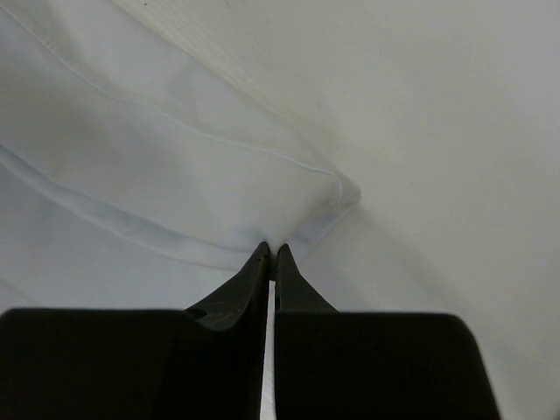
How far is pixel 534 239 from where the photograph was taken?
27.9 centimetres

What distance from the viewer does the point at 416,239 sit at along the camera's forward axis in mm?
270

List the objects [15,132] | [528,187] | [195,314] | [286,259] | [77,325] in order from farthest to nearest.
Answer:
[528,187] → [15,132] → [286,259] → [195,314] → [77,325]

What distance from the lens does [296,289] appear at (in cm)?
9.4

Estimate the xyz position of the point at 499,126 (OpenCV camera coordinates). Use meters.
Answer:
(0.168, -0.065, 0.271)

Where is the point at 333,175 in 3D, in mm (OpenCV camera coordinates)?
(34, -24, 257)

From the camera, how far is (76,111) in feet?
0.762

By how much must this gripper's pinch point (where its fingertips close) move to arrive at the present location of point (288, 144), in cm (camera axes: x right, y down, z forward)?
(0.6, -6.5, 10.2)

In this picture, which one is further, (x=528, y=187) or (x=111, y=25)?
(x=528, y=187)

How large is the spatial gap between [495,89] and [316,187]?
6.50 inches

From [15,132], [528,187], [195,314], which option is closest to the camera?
[195,314]

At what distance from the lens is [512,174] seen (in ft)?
0.899

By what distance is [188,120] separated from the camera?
0.241 m

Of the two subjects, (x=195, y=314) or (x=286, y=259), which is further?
(x=286, y=259)

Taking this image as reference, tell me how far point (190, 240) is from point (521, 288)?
27.0 cm

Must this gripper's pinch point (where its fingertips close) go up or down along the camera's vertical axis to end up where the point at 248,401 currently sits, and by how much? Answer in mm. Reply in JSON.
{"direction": "down", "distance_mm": 22}

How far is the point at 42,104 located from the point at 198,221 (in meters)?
0.131

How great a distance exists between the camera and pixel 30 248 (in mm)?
243

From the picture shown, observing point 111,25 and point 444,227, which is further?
point 444,227

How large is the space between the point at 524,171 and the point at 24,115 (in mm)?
374

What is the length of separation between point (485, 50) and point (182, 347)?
0.316 meters

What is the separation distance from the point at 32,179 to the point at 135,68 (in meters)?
0.106

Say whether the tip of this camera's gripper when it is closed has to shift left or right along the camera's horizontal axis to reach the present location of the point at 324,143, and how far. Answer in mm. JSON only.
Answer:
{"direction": "right", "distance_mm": 33}

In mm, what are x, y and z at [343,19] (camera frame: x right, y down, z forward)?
(41, -140, 254)

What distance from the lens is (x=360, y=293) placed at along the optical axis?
269mm

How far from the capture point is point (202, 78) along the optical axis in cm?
24.5

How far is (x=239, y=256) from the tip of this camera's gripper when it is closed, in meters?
0.102
